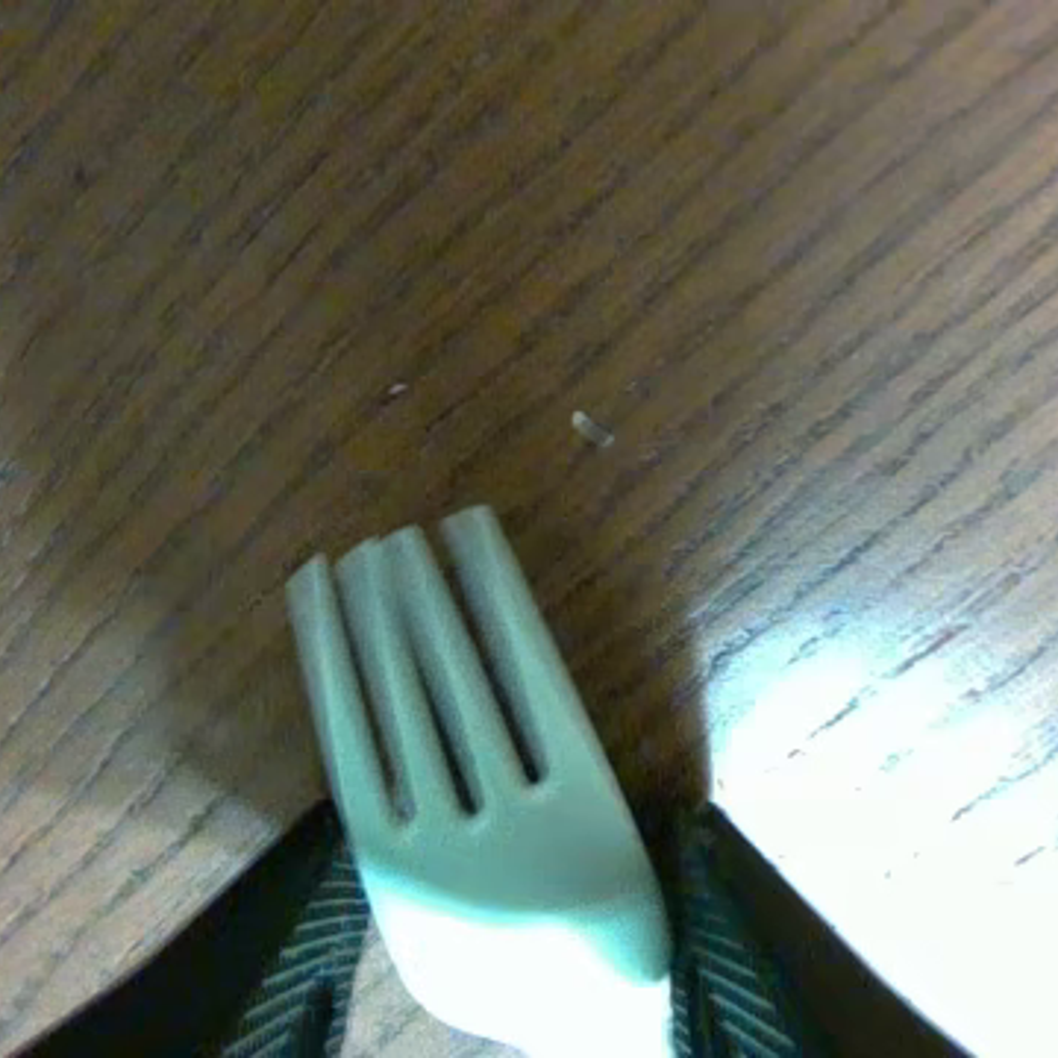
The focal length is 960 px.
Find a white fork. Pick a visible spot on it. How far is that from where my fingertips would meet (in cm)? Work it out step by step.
Where the fingertips would meet: at (509, 874), depth: about 9.5 cm
White fork: at (509, 883), depth: about 8.5 cm
Ahead = object depth - fingertip depth = 8.5 - 9.5 = -1.0 cm
Right of the fingertips: about 0.0 cm
Down from the fingertips: about -0.3 cm
Distance = sqrt(ahead^2 + right^2 + down^2) = sqrt((-1.0)^2 + 0.0^2 + (-0.3)^2) = 1.0 cm
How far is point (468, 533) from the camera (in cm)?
8.3
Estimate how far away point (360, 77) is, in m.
0.071
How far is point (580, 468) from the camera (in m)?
0.081
